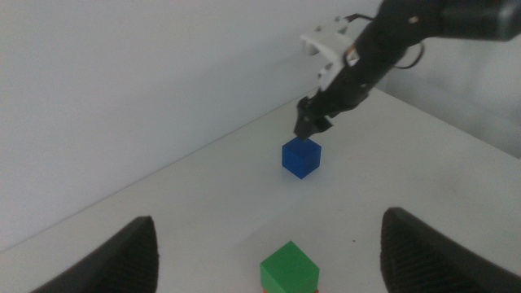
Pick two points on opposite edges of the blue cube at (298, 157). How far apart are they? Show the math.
Physical size ≈ 6.9 cm
Opposite edges: (282, 156), (319, 160)
Size in the image = √((319 − 282)² + (160 − 156)²) = 37 px
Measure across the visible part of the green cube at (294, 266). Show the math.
Physical size ≈ 6.7 cm
Opposite edges: (260, 266), (317, 266)
Size in the image = 317 − 260 = 57 px
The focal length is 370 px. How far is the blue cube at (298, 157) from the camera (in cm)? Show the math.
Distance from the camera = focal length × physical size / size in the image = 370 × 6.9 / 37 = 69.0 cm
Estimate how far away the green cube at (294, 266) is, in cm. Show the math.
Distance from the camera = focal length × physical size / size in the image = 370 × 6.7 / 57 = 43.5 cm
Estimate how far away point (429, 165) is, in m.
0.684
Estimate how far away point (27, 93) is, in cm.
49.1
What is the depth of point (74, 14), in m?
0.478
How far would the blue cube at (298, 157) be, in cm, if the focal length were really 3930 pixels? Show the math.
Distance from the camera = focal length × physical size / size in the image = 3930 × 6.9 / 37 = 732.9 cm
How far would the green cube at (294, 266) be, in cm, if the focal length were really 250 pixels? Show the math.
Distance from the camera = focal length × physical size / size in the image = 250 × 6.7 / 57 = 29.4 cm
